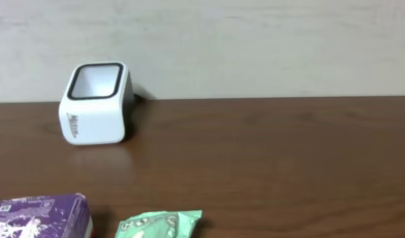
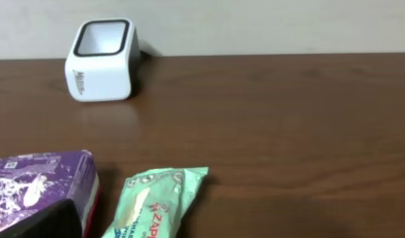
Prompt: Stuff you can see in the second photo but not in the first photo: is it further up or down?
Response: down

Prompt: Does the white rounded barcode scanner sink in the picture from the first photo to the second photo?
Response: no

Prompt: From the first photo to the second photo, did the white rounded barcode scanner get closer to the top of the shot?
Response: yes

